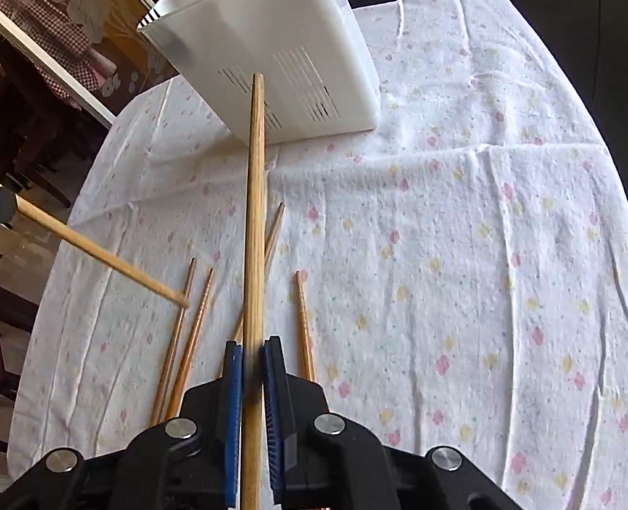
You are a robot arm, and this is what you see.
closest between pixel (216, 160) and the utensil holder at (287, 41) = The utensil holder at (287, 41)
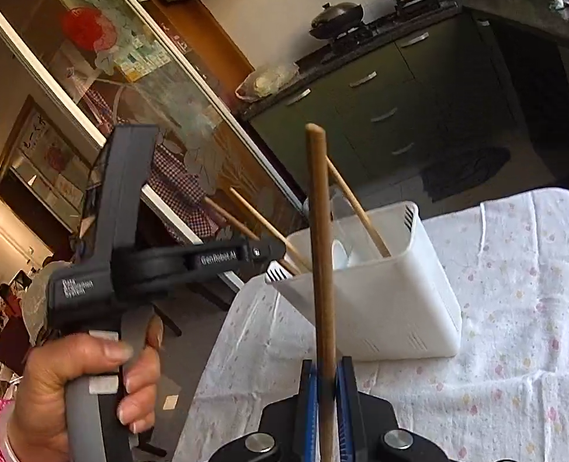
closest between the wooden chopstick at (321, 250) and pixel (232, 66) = The wooden chopstick at (321, 250)
